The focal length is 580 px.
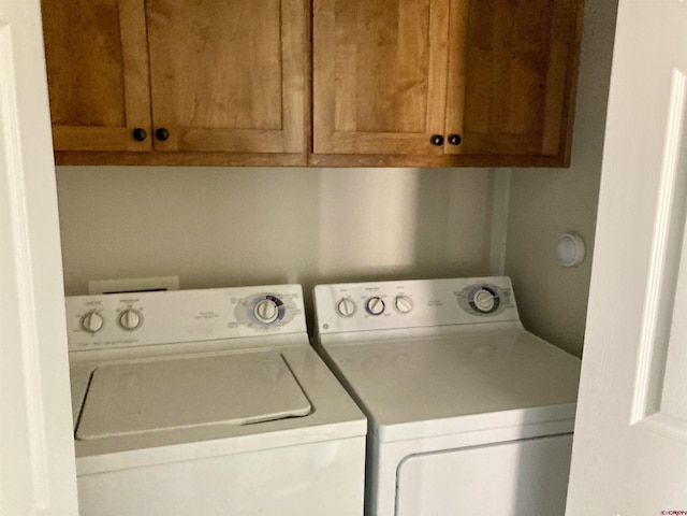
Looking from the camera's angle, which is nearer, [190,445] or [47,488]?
[47,488]

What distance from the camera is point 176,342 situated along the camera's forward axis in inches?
64.6

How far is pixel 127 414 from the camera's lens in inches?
49.6

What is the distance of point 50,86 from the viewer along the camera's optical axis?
4.15 feet

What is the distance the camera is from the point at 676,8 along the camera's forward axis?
2.86 ft

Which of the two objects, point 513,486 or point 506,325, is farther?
point 506,325

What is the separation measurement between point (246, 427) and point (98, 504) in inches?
12.4

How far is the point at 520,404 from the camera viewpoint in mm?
1373

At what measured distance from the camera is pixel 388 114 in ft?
4.89

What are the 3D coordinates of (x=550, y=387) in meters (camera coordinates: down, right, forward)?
(0.33, 0.53, 1.48)

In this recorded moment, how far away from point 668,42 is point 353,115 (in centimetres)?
75

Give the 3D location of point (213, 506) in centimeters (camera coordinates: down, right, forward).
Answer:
(51, -27, 118)

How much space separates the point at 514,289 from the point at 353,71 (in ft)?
3.37

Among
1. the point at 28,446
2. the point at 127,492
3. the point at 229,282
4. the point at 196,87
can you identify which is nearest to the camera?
the point at 28,446

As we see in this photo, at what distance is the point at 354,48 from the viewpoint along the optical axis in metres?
1.43

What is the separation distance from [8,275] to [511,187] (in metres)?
1.69

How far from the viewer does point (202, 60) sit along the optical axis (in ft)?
4.42

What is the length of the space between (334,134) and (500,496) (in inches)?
38.0

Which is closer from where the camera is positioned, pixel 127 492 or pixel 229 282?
pixel 127 492

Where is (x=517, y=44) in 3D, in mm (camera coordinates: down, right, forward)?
(-579, 474, 1563)

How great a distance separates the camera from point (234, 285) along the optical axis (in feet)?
6.00

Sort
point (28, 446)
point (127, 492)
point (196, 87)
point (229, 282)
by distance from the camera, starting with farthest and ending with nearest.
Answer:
point (229, 282), point (196, 87), point (127, 492), point (28, 446)

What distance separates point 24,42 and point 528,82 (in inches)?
50.0
